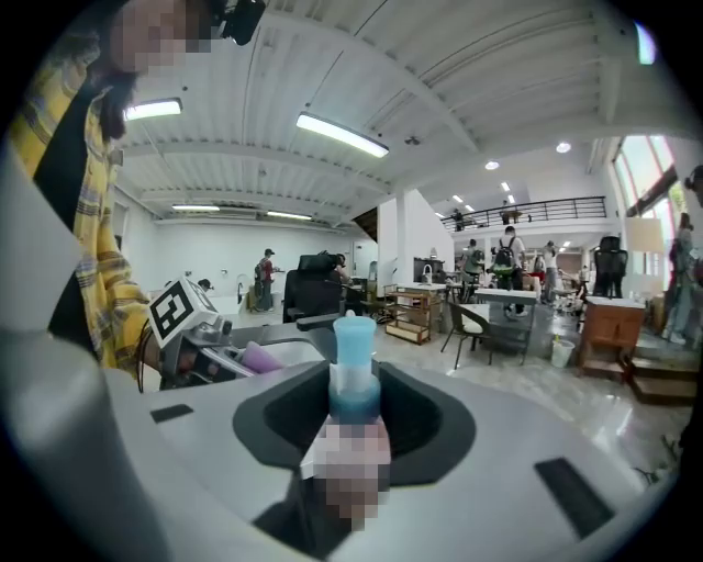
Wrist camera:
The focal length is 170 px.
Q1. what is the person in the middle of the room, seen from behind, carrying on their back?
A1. a backpack

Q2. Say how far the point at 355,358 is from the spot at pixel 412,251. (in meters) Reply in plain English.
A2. Just about 3.26 m.

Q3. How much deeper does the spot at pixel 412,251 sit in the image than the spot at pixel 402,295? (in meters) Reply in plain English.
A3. Close to 0.68 m.

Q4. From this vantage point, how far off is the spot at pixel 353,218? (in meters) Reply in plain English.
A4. The depth is 4.88 m.

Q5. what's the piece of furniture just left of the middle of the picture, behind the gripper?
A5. a black office chair

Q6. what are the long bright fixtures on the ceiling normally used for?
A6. lighting up the room

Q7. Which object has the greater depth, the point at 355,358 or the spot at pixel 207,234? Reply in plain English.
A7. The spot at pixel 207,234, I'd say.

